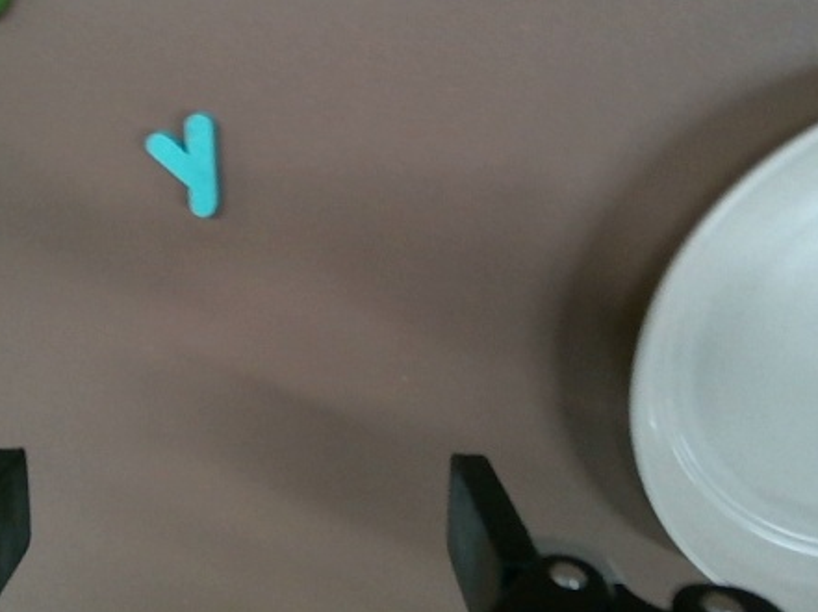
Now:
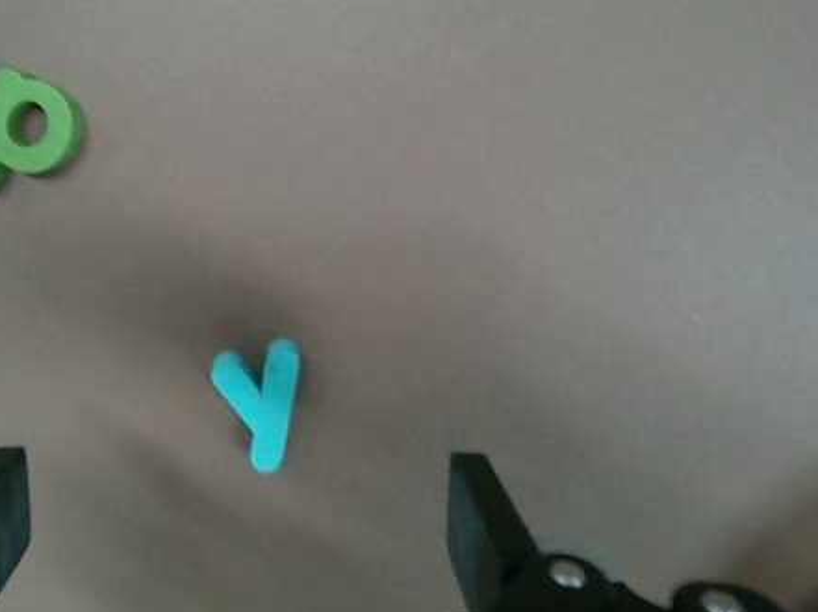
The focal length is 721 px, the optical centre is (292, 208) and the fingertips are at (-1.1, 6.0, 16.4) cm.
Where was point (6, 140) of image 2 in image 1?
out of view
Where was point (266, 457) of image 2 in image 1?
[202, 205]
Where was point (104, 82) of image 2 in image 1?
out of view
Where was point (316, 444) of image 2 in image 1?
[242, 191]
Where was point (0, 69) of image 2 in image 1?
out of view
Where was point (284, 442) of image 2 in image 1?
[216, 192]
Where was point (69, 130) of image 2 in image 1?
out of view
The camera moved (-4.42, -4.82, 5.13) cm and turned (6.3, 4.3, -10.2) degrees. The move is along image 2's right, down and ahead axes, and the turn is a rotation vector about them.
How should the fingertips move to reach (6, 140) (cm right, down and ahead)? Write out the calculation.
Match in image 1: out of view, so can't triangulate
Depth by eye ≈ 18.3 cm
Right of the camera = (x - centre x) × depth / focal length = (6 - 292) × 18.3 / 721 = -7.3 cm
Down from the camera = (y - centre y) × depth / focal length = (140 - 208) × 18.3 / 721 = -1.7 cm
From the fingertips = (right, down, depth) - fingertips = (-7.3, -1.7, 18.3) - (-1.1, 6.0, 16.4) = (-6.2, -7.7, 1.9) cm
If I closed now, would that point be between the fingertips? no
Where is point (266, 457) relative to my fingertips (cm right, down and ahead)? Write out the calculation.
Match in image 1: (202, 205)
Lens distortion: small
Without the rotation = (202, 205) rotated by (-6.3, -4.3, 10.2) degrees = (141, 264)
Disparity in y = 264 - 457 = -193 px
Pixels from centre = 264 - 208 = 56 px
Depth = (focal length × move down - pixels from centre × move ahead) / disparity = (721 × (-4.82) - 56 × 5.13) / (-193) = (-3475.22 - 287.28) / (-193) = -3762.5 / (-193) = 19.5 cm
Right of the camera = (x - centre x) × depth / focal length = (266 - 292) × 19.5 / 721 = -0.7 cm
Down from the camera = (y - centre y) × depth / focal length = (457 - 208) × 19.5 / 721 = 6.7 cm
From the fingertips = (right, down, depth) - fingertips = (-0.7, 6.7, 19.5) - (-1.1, 6.0, 16.4) = (0.4, 0.7, 3.1) cm
If I closed now, would that point be between the fingertips? no
